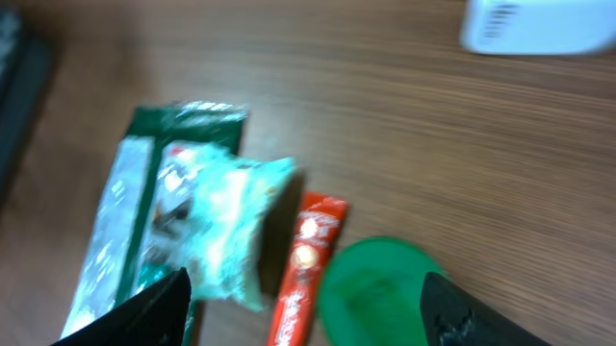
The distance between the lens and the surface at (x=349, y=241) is 24.3 centimeters.
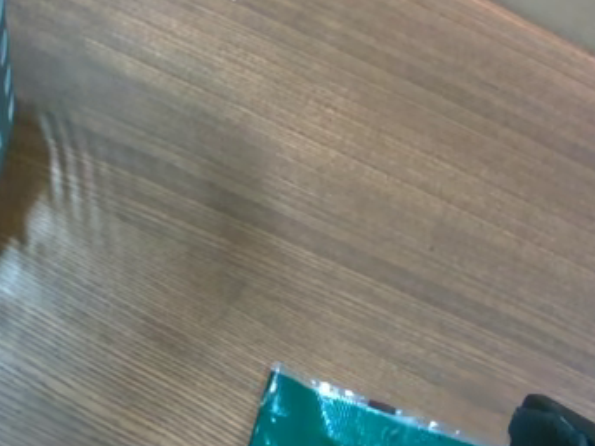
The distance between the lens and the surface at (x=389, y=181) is 35.8 centimeters.
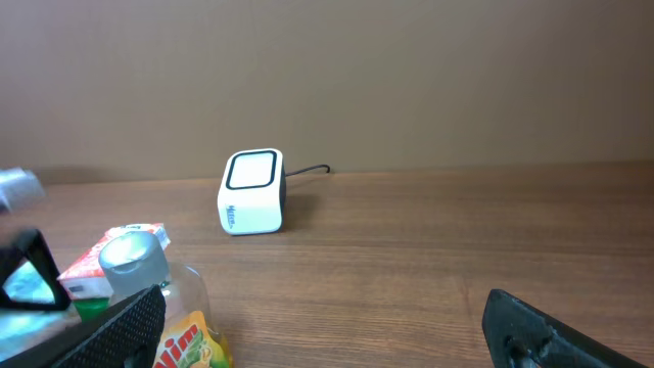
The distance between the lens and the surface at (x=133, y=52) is 59.8 centimeters.
